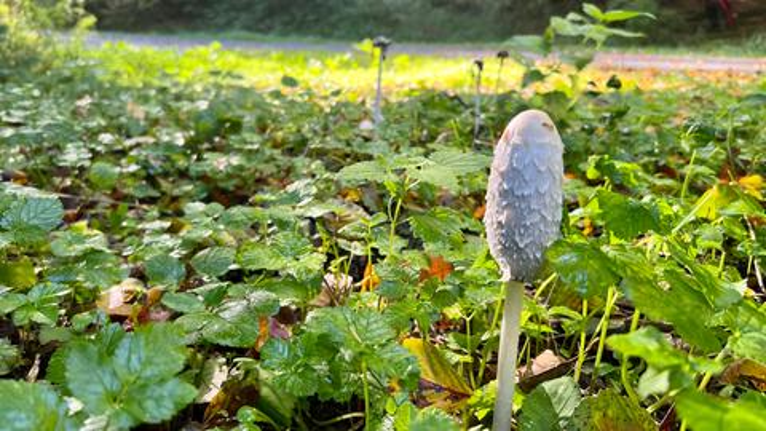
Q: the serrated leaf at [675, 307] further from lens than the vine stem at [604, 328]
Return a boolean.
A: false
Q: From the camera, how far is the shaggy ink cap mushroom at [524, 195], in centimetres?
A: 59.1 cm
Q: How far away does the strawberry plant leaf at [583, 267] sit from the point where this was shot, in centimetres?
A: 60.5 cm
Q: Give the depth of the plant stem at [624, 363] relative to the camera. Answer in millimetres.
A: 666 mm
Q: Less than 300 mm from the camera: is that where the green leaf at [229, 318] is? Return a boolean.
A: false
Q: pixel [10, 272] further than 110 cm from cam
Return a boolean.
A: false
